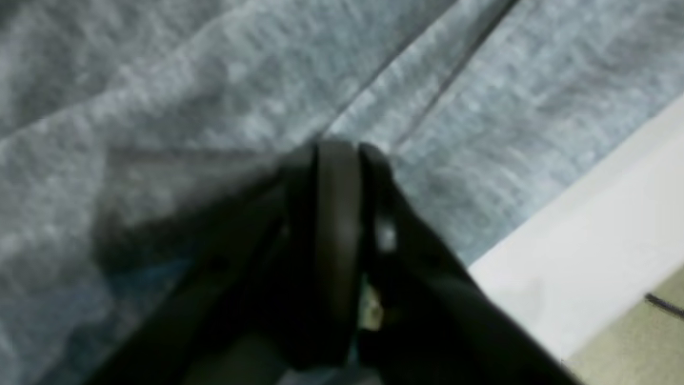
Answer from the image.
Prompt: Please give distance of point [606, 94] from point [516, 286]. Answer in cm. Round it. Just the number.
Response: 5

Prompt: Measure how far point [59, 292] and point [438, 170] are from each other. Answer in cm. Round it. Just the number.
Response: 9

Prompt: For this image, determine the depth of point [59, 292]. Answer in cm. Round it. Just the number.
Response: 11

Prompt: What's the depth to point [324, 275], in cm? Round it. Just the number.
Response: 10

Prompt: Estimate how far from the lens point [571, 275] is. Answer in cm. Round it. Just the number.
Response: 14

Prompt: Relative to the camera, is point [375, 207] farther off than point [516, 286]? (yes/no)
Response: No.

Prompt: Camera-to-point [438, 170] range, in cm? Round it. Just the number.
Response: 13

Prompt: what is distance between point [375, 207] and point [571, 275]
Answer in cm. Round it. Just the number.
Response: 7

